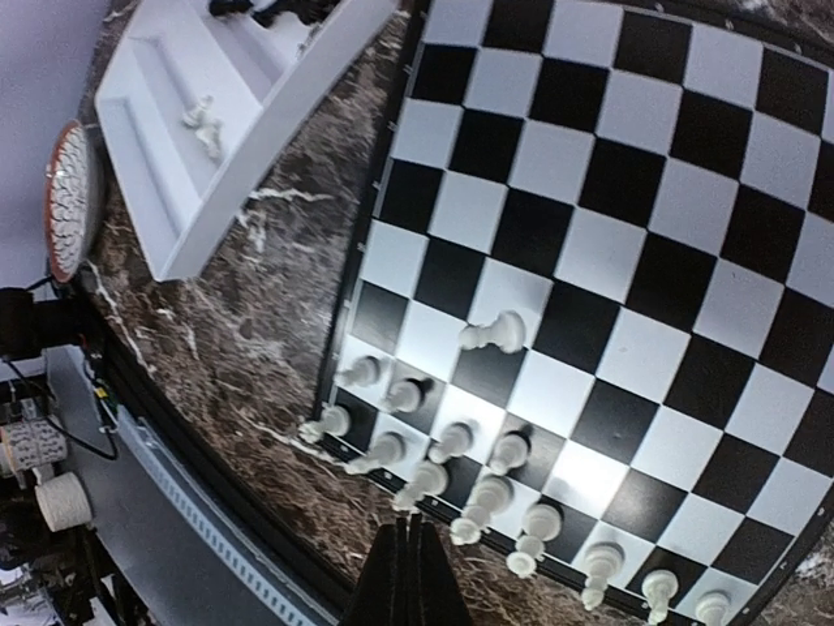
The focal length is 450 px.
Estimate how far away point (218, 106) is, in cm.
30.3
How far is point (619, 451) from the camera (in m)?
0.174
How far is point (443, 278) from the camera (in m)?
0.208
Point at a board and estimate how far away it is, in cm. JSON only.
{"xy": [603, 170], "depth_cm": 16.5}
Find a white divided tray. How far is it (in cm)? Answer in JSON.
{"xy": [180, 55], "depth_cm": 32.8}
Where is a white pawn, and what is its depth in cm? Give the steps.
Position in the image: (508, 331)
Endpoints: (465, 327), (526, 333)
Apparent size = √((526 − 465)² + (333 − 327)²) = 61 px
True size ≈ 2.8 cm
Distance = focal length × true size ÷ apparent size = 450 × 2.8 ÷ 61 = 20.7 cm
